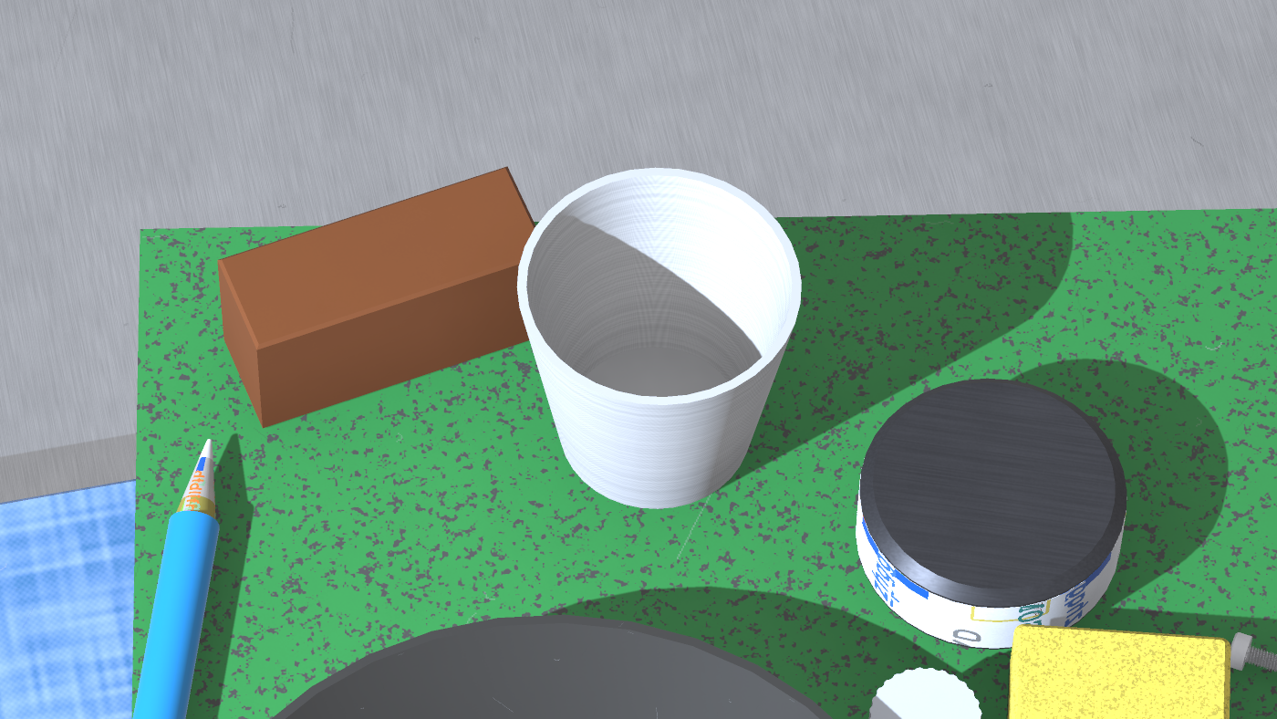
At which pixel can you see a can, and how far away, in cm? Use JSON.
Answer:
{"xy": [990, 512], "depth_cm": 187.0}

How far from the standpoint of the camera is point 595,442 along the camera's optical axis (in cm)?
187.4

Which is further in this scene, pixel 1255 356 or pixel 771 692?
pixel 1255 356

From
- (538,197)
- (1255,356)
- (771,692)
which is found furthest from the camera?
(538,197)

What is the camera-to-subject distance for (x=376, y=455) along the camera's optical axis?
192.0 centimetres

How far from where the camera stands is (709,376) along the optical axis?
1933 millimetres

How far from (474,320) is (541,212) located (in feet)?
3.414

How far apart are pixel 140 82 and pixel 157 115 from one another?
0.022 metres

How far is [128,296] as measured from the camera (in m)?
2.928

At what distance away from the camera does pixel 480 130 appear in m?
2.986

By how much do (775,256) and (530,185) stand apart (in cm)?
110.1

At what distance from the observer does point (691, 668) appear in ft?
6.017

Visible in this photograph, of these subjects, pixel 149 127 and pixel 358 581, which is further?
pixel 149 127

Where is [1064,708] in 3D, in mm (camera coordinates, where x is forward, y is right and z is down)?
(1840, 132, 108)

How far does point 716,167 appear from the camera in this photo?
2.975 m

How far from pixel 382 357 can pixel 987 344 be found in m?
0.200

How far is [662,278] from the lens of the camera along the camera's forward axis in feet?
6.281

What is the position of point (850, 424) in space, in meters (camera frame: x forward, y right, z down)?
(1.929, 0.069, 0.021)
